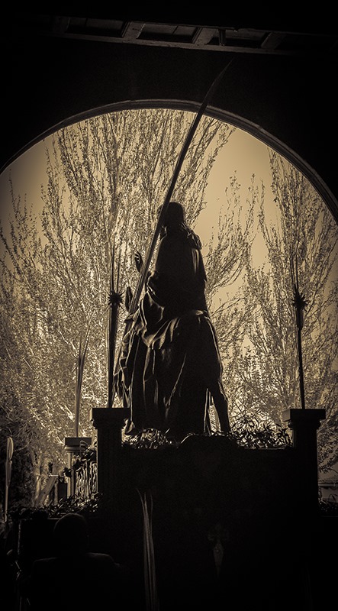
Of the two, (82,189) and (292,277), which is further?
(82,189)

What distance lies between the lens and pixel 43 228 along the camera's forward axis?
41.3 feet

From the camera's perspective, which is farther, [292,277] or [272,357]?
[272,357]

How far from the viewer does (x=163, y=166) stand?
12.8 meters

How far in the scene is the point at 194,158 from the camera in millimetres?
12320

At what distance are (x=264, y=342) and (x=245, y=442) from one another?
6.44m

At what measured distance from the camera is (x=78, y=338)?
42.9ft

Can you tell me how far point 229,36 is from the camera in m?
6.57

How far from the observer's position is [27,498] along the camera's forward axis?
14016mm

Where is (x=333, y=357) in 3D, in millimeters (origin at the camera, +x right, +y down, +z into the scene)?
(2495, 795, 12555)

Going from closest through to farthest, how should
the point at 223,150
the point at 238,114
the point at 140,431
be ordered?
1. the point at 140,431
2. the point at 238,114
3. the point at 223,150

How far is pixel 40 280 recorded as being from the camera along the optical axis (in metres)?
13.0

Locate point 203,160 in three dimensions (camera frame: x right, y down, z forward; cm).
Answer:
(52, -218, 1242)

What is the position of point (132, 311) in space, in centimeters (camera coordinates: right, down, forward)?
(-35, 5, 791)

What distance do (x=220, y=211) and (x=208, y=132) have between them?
1185 mm

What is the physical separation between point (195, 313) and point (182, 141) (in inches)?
232

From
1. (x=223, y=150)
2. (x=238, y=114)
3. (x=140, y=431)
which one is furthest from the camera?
(x=223, y=150)

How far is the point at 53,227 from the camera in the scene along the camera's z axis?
12.7m

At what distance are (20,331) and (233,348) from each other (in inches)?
133

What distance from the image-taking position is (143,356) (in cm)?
739

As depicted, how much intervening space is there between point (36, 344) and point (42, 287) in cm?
93

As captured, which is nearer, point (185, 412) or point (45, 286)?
point (185, 412)

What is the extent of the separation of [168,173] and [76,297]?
2424mm
